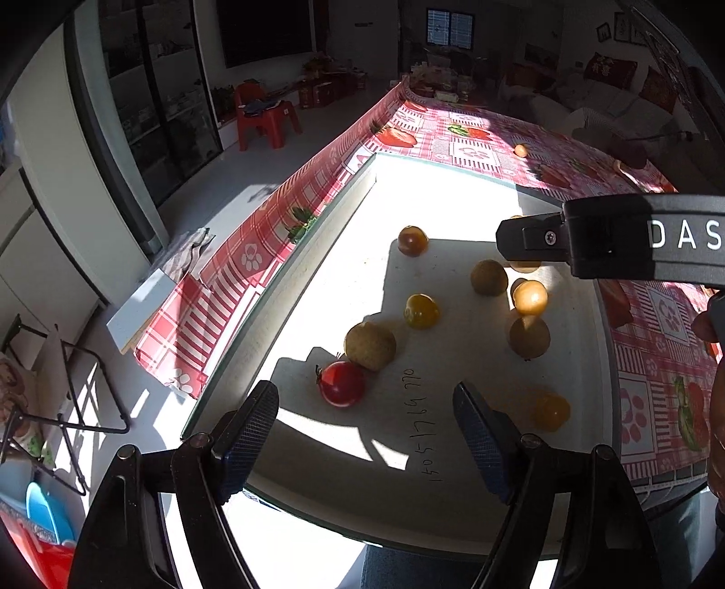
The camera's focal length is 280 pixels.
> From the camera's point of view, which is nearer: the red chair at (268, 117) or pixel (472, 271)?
Pixel (472, 271).
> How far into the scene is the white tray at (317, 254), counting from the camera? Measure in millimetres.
Approx. 194 millimetres.
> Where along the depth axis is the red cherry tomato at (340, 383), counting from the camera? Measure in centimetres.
Approx. 12.6 centimetres.
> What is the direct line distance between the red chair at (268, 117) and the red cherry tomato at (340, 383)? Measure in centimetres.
Approx. 207.6 centimetres.
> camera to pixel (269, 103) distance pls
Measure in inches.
Approx. 61.1 inches.
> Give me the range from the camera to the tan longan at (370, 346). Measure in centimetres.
Approx. 13.8 centimetres.
